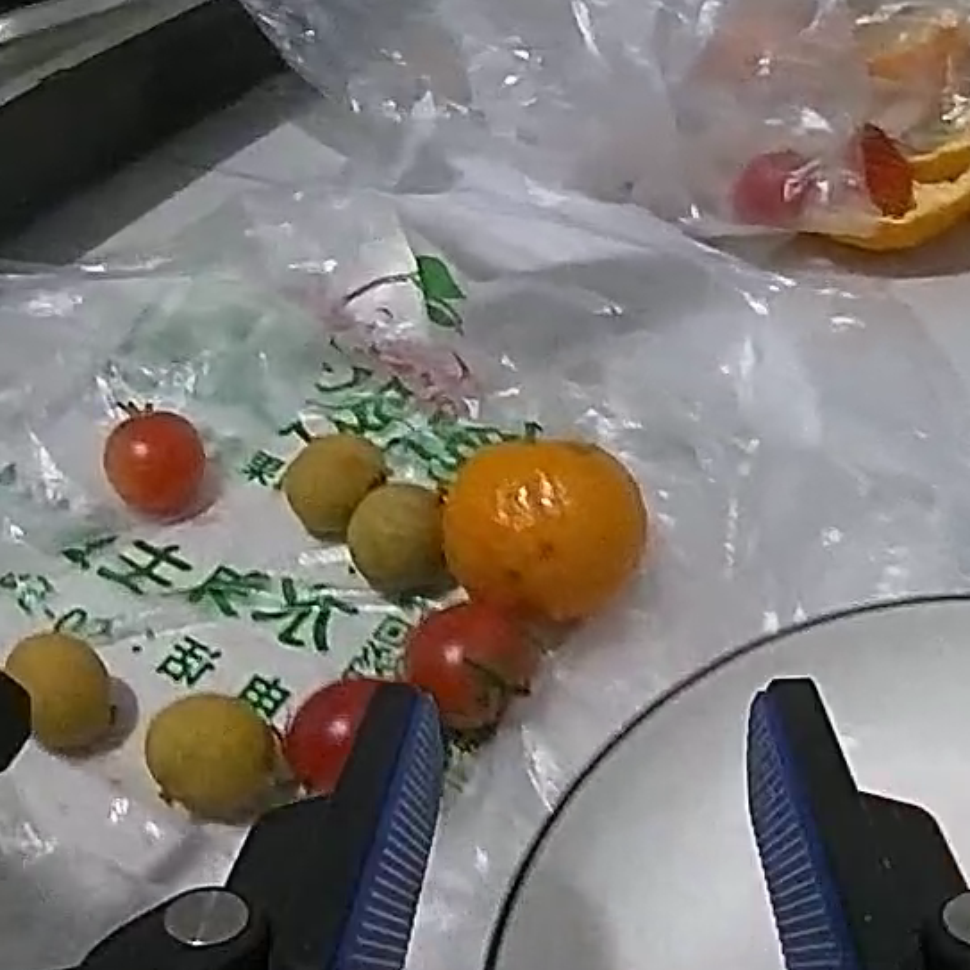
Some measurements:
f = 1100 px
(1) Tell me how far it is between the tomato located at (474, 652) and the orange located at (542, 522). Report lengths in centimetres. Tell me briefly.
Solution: 3.1 cm
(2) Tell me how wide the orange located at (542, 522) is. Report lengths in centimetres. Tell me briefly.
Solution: Around 4.3 cm across.
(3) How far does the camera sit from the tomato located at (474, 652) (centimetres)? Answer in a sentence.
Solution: It's roughly 21.6 cm from the lens.
